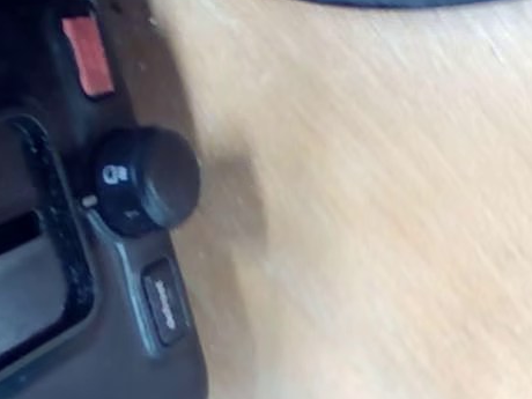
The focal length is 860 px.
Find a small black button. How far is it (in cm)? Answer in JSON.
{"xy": [160, 278], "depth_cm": 30.7}
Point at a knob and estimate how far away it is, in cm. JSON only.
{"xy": [145, 156], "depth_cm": 28.0}
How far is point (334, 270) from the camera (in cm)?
32.1
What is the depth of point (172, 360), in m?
0.32
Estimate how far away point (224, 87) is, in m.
0.32
